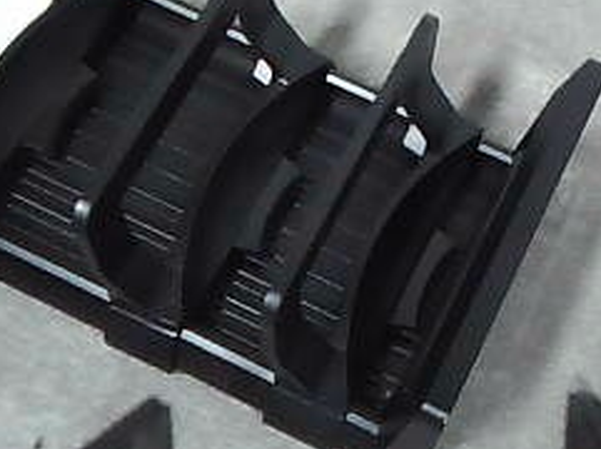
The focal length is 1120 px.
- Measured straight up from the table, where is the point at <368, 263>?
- 3.1 cm
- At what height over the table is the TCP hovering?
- 21.8 cm
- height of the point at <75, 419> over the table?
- 0.0 cm
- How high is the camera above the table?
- 34.1 cm
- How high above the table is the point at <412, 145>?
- 1.9 cm
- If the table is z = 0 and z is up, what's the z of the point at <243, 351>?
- 1.8 cm
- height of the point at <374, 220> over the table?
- 1.9 cm
